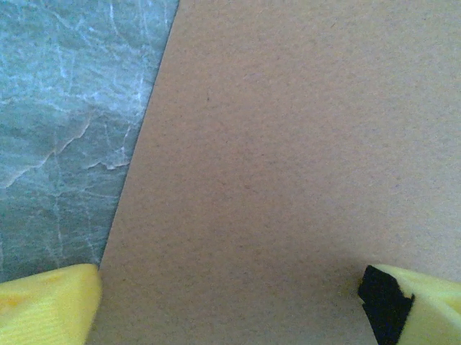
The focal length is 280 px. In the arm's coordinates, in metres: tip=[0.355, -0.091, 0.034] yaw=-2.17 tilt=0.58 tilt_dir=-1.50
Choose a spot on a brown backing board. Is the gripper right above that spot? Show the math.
Brown backing board: at (295, 164)
Where the gripper would land: (217, 265)
Error right in the picture ≈ 0.030 m
Error up in the picture ≈ 0.036 m
Picture right, in the arm's axes = (cos(yaw), sin(yaw)) = (cos(-2.17), sin(-2.17)) = (-0.564, -0.826)
Picture up, in the arm's axes = (-sin(yaw), cos(yaw)) = (0.826, -0.564)
Move = error right * picture right + error up * picture up = 0.030 * (-0.564, -0.826) + 0.036 * (0.826, -0.564) = (0.013, -0.045) m
New position = tip + move = (0.355, -0.091) + (0.013, -0.045) = (0.368, -0.136) m
Length of the move = sqrt(0.013^2 + (-0.045)^2) = 0.047 m
Lined up (within 0.02 m)? 0.047 >= 0.02, so no
